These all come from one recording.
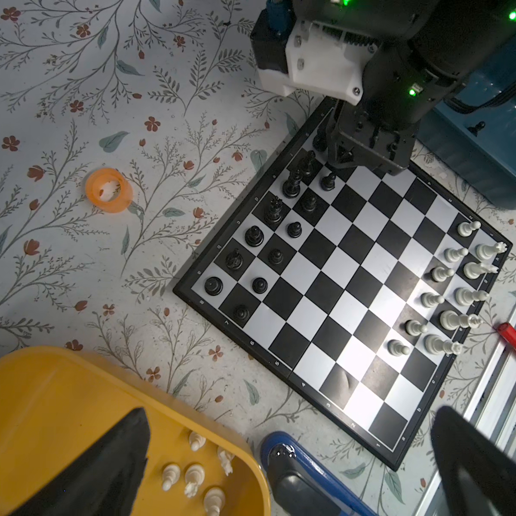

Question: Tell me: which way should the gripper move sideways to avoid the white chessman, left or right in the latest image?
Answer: left

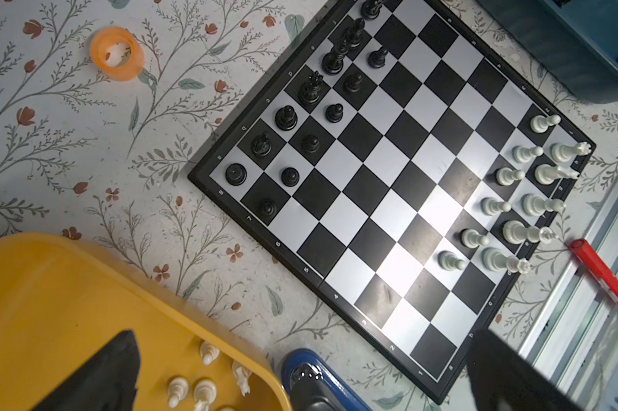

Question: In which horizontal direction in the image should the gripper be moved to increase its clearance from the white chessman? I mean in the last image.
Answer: left

